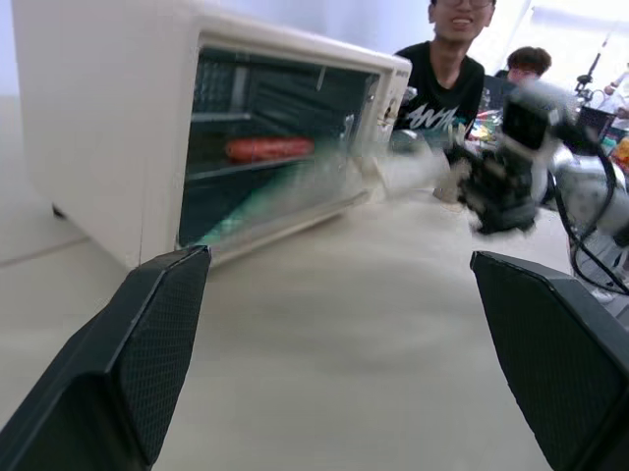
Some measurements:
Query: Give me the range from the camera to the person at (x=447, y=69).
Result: Approximately 98.3 centimetres
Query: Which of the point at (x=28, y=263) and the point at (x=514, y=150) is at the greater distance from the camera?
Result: The point at (x=514, y=150)
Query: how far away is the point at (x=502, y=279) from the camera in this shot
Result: Approximately 8.8 centimetres
